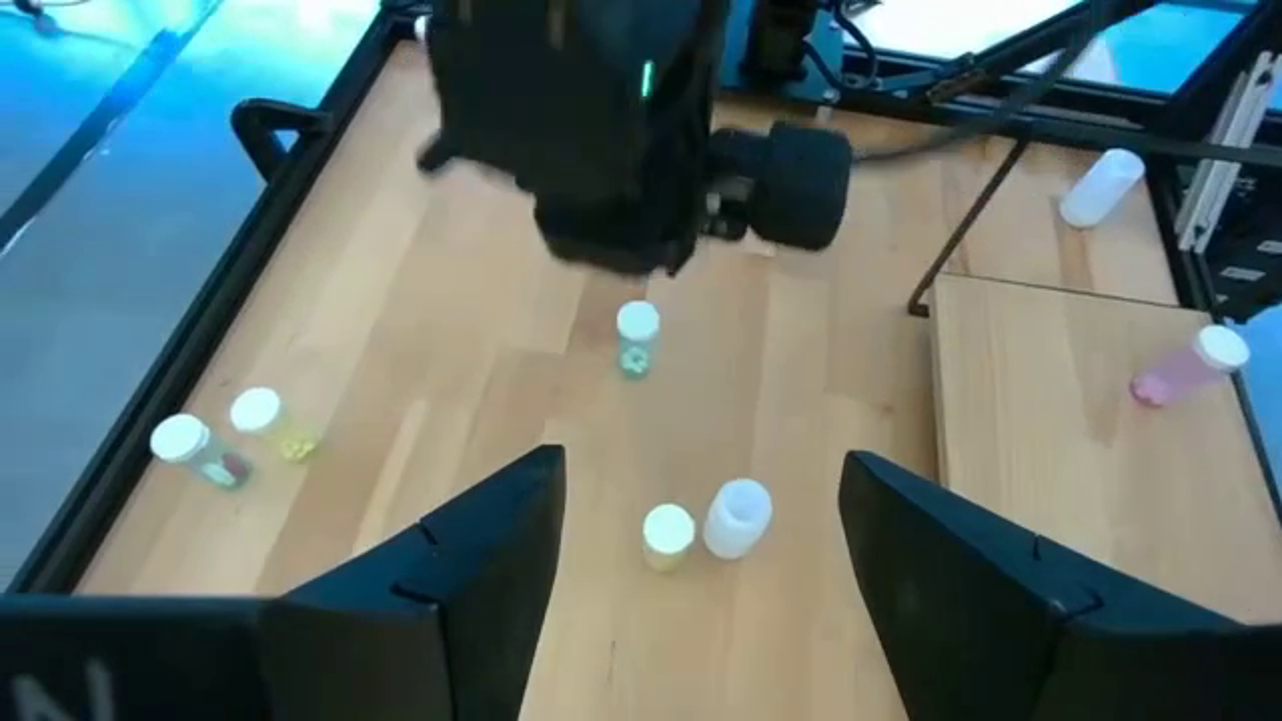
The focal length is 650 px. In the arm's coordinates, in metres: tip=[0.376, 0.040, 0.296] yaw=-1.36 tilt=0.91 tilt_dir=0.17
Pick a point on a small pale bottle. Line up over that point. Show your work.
Small pale bottle: at (637, 313)
Spot straight below the gripper: (636, 685)
Error right in the image ≈ -0.004 m
Error up in the image ≈ 0.206 m
Image right, in the arm's axes = (cos(yaw), sin(yaw)) = (cos(-1.36), sin(-1.36)) = (0.209, -0.978)
Image up, in the arm's axes = (-sin(yaw), cos(yaw)) = (0.978, 0.209)
Move = error right × image right + error up × image up = -0.004 × (0.209, -0.978) + 0.206 × (0.978, 0.209) = (0.201, 0.047) m
Target = tip + move = (0.376, 0.040) + (0.201, 0.047) = (0.577, 0.087) m
Distance to move = √(0.201² + 0.047²) = 0.206 m
Lined up to begin with (within 0.02 m)? 0.206 ≥ 0.02, so no
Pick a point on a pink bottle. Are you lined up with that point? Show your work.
Pink bottle: at (1194, 367)
Spot straight below the gripper: (636, 685)
Error right in the image ≈ 0.327 m
Error up in the image ≈ 0.162 m
Image right, in the arm's axes = (cos(yaw), sin(yaw)) = (cos(-1.36), sin(-1.36)) = (0.209, -0.978)
Image up, in the arm's axes = (-sin(yaw), cos(yaw)) = (0.978, 0.209)
Move = error right × image right + error up × image up = 0.327 × (0.209, -0.978) + 0.162 × (0.978, 0.209) = (0.227, -0.286) m
Target = tip + move = (0.376, 0.040) + (0.227, -0.286) = (0.603, -0.246) m
Distance to move = √(0.227² + (-0.286)²) = 0.365 m
Lined up (within 0.02 m)? 0.365 ≥ 0.02, so no
